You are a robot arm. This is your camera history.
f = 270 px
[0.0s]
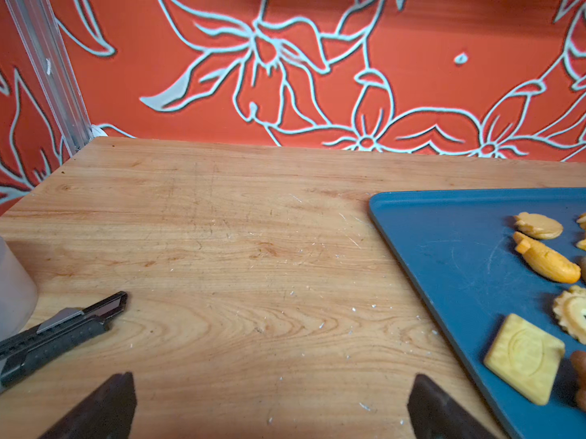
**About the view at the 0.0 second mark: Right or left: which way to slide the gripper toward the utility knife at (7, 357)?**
For the utility knife at (7, 357), it's left.

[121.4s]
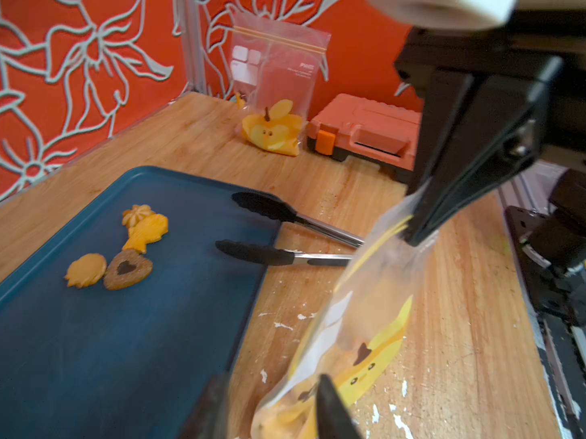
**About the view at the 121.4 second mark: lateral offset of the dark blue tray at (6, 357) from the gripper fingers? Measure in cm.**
25.1 cm left, more or less.

